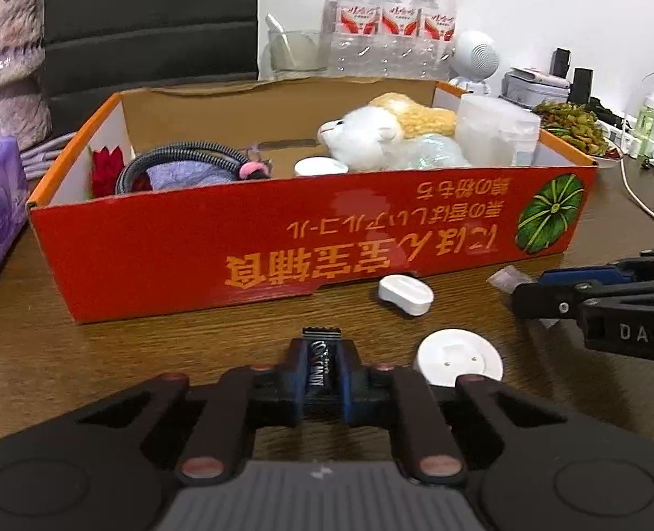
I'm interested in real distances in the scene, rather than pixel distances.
Can you measure the spot at (x=630, y=64) to the spot at (x=76, y=193)? Approximately 105.6 centimeters
Checking: how far is the spot at (x=327, y=311) from my camera right now? Approximately 20.7 centimeters
Camera-to-spot at (x=94, y=52) range? Approximately 35.4 centimeters
Find the distance between the spot at (x=593, y=130) and the camera. Approximately 39.9 centimeters
Determine whether the spot at (x=564, y=313) is positioned farther from the camera than the spot at (x=450, y=210). True or false? False
is the spot at (x=76, y=193) further away than 35 centimeters from cam
True or false? False
